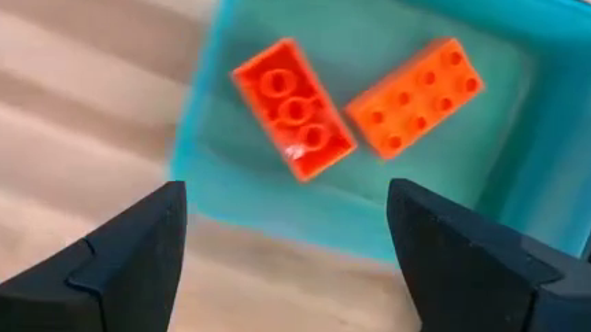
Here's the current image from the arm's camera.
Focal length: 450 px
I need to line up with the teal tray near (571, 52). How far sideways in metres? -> right 0.150
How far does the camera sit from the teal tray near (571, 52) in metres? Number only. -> 0.221
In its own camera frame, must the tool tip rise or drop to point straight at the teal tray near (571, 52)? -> up
